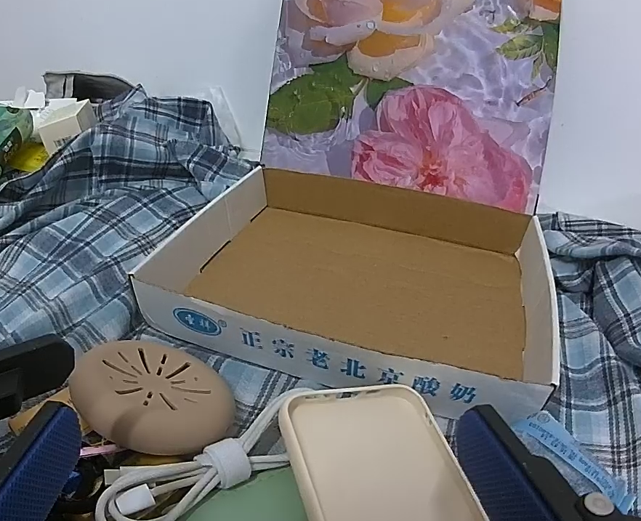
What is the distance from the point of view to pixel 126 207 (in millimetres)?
384

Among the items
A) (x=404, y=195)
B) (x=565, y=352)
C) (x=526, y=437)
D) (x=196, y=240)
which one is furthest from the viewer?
(x=404, y=195)

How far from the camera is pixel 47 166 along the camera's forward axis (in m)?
0.429

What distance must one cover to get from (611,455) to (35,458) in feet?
0.840

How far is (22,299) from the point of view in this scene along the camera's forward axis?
0.925 ft

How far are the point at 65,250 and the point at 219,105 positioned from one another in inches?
13.15

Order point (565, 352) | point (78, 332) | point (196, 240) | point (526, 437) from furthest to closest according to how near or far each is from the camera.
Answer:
point (196, 240) > point (565, 352) > point (78, 332) > point (526, 437)

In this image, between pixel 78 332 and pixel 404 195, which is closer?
pixel 78 332

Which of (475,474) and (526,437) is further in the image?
(526,437)

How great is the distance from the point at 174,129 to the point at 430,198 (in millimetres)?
314

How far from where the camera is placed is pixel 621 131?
0.406 m

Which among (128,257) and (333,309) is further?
(128,257)

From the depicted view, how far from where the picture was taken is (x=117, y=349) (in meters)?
0.204

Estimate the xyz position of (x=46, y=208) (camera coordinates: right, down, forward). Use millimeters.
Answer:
(-272, -55, 385)

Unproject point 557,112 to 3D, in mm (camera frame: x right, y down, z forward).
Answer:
(269, -165, 432)

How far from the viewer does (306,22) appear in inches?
17.28

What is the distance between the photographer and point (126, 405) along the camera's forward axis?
168 mm

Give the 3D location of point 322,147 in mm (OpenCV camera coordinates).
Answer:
(3, -118, 460)

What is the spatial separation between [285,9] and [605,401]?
0.476 metres

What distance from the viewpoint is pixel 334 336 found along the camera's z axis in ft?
0.883

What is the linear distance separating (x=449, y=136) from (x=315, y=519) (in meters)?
0.355

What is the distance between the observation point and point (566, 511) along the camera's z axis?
6.5 cm

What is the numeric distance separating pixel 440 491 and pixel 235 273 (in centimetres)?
21.1
